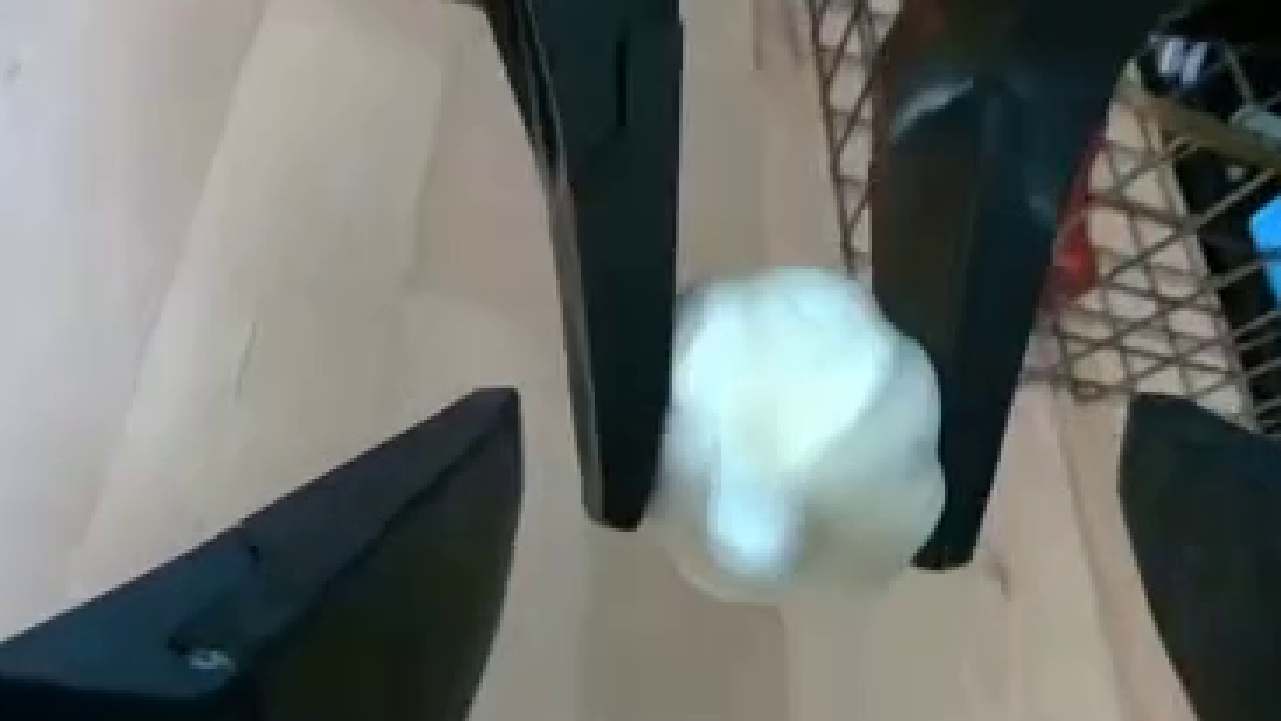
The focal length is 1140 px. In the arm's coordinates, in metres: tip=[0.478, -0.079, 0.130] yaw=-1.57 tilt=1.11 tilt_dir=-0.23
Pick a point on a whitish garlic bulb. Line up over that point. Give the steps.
Whitish garlic bulb: pixel (803, 488)
Going straight down, the gripper lands at: (821, 447)
Gap right in the image ≈ 0.000 m
Gap up in the image ≈ -0.003 m
Image right, in the arm's axes = (cos(yaw), sin(yaw)) = (cos(-1.57), sin(-1.57)) = (0.001, -1.000)
Image up, in the arm's axes = (-sin(yaw), cos(yaw)) = (1.000, 0.001)
Move = gap right × image right + gap up × image up = 0.000 × (0.001, -1.000) + (-0.003) × (1.000, 0.001) = (-0.003, 0.000) m
New position = tip + move = (0.478, -0.079) + (-0.003, 0.000) = (0.475, -0.079) m
Distance to move = √((-0.003)² + 0.000²) = 0.003 m
Lined up to begin with (within 0.02 m)? 0.003 < 0.02, so yes
